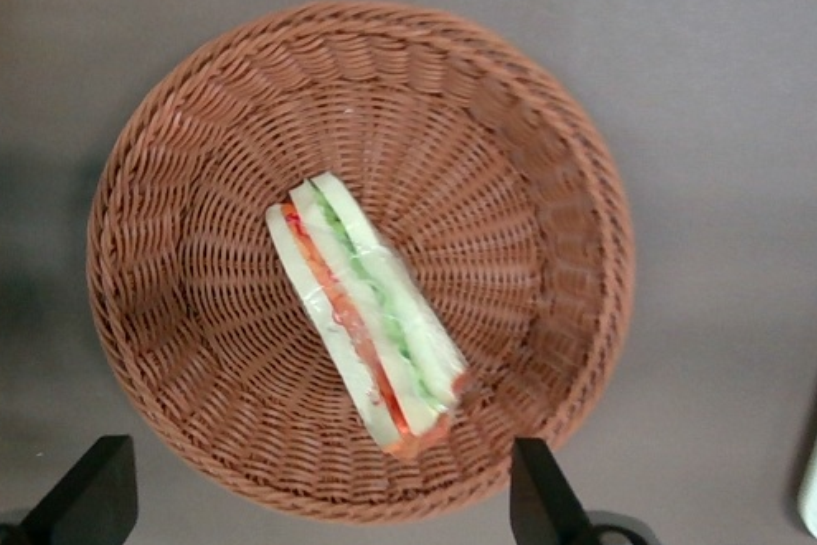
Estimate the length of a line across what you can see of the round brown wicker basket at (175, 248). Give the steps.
Actual size ≈ 28.6 cm
Opposite edges: (146, 415), (575, 104)
Size in pixels = √((575 - 146)² + (415 - 104)²) = 530 px
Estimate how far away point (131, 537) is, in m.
0.452
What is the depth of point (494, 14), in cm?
35.7
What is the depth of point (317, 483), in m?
0.388
